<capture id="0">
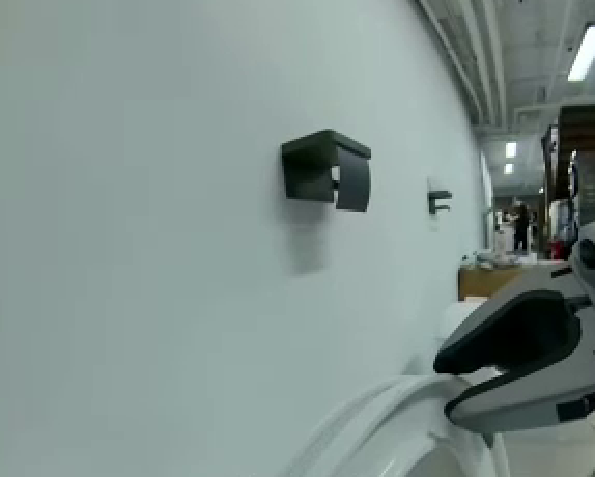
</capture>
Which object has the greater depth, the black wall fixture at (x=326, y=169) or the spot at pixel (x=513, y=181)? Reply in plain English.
The spot at pixel (x=513, y=181) sits farther back.
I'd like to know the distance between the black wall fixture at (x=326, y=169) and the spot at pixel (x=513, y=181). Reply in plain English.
Approximately 6.841 m.
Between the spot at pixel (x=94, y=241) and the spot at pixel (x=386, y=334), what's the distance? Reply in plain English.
0.868 m or so.
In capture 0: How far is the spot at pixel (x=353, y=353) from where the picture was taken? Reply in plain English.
About 0.752 m.
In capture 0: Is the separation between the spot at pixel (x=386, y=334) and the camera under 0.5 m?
No.
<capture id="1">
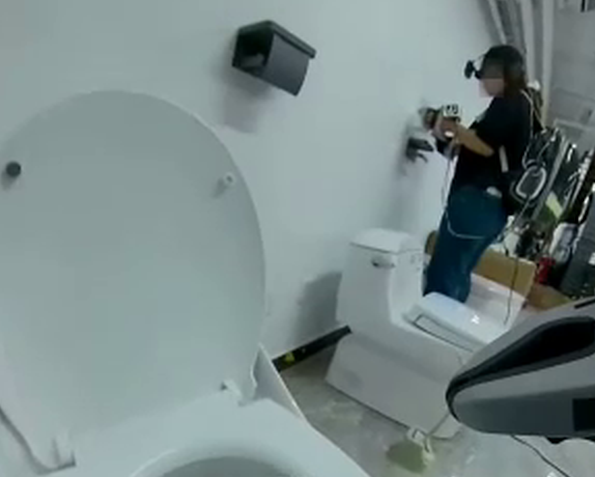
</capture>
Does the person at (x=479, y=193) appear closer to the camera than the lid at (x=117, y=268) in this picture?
No.
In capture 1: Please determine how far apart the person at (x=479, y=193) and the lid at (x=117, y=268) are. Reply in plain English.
That's roughly 1.477 m.
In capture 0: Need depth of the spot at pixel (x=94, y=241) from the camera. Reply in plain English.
That's 0.308 m.
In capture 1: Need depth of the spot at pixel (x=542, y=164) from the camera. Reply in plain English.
It's roughly 1.222 m from the lens.
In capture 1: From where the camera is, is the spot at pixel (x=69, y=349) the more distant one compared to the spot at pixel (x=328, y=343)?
No.
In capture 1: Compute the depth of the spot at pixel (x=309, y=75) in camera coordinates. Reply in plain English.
It's about 0.978 m away.
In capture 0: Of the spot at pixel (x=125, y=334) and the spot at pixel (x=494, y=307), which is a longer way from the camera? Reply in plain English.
The spot at pixel (x=125, y=334) is the farther one.
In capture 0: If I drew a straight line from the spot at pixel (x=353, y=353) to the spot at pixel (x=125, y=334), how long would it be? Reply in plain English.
approx 0.585 m
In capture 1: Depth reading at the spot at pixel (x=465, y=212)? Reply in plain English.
Looks like 1.406 m.
